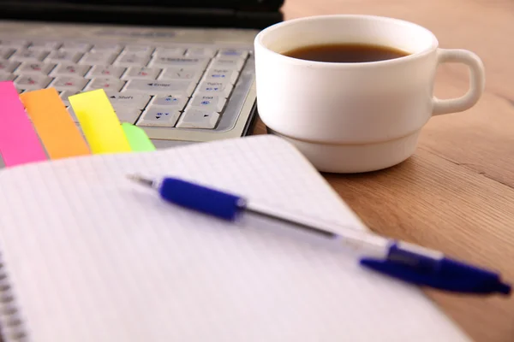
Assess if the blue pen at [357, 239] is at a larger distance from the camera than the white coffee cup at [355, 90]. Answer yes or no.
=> No
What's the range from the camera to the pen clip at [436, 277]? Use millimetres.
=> Approximately 286 millimetres.
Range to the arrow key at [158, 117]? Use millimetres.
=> 421 millimetres from the camera.
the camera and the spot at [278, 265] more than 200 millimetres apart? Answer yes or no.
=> Yes
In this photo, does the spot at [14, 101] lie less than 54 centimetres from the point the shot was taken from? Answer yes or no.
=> Yes
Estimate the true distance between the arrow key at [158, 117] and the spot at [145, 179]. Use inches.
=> Best guess: 4.1 inches.
